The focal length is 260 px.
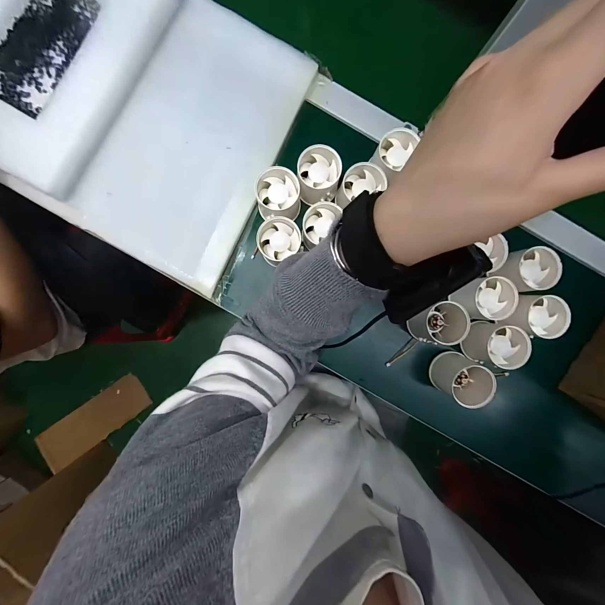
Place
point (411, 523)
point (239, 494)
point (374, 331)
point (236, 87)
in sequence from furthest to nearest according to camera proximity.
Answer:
point (374, 331), point (236, 87), point (411, 523), point (239, 494)

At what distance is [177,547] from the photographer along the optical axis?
137mm

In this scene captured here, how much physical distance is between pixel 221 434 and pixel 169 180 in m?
0.320

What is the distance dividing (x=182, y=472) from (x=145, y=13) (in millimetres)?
492

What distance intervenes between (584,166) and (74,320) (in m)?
0.711

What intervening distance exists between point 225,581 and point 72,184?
1.390ft

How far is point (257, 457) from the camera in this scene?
0.187 metres

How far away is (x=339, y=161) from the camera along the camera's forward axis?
1.010 feet

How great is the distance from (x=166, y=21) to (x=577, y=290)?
647 mm

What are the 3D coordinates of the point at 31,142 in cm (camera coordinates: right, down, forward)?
(-31.6, -18.7, 30.5)

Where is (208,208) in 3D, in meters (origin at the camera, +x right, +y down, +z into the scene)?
(-0.123, -0.124, 0.344)

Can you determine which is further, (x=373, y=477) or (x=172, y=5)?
(x=172, y=5)

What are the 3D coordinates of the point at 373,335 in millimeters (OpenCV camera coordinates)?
(127, 59, 468)

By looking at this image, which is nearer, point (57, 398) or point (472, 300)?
point (472, 300)

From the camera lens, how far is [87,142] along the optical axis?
0.317 meters

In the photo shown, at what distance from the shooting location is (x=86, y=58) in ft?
0.999

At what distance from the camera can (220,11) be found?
337 mm

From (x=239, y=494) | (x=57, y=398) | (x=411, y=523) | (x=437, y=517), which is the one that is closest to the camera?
(x=239, y=494)

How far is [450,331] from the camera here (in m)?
0.339

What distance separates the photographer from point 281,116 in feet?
1.140

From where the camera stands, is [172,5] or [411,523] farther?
[172,5]

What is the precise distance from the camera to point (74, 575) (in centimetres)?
12.3

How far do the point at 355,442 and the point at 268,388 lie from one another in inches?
5.27
